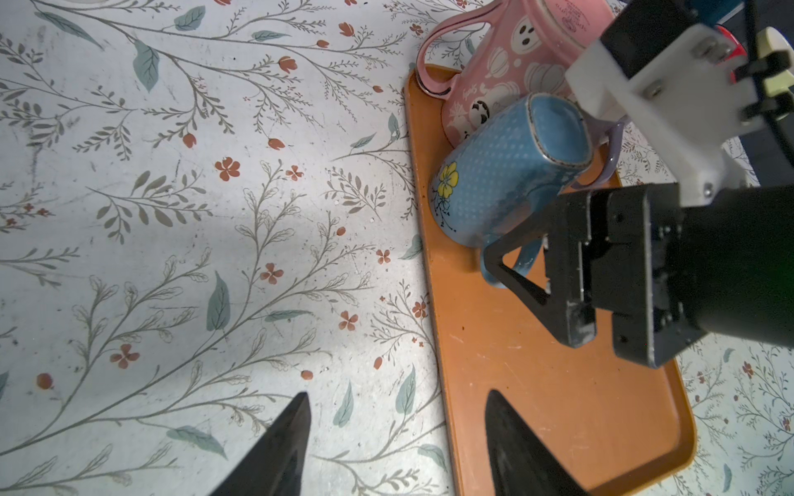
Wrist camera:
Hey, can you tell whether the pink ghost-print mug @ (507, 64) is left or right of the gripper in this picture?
right
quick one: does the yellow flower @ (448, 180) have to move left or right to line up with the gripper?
left
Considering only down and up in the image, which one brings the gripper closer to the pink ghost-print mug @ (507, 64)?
up
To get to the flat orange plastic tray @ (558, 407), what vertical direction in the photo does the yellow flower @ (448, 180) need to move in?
down
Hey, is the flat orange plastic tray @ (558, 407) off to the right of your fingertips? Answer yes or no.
Yes.
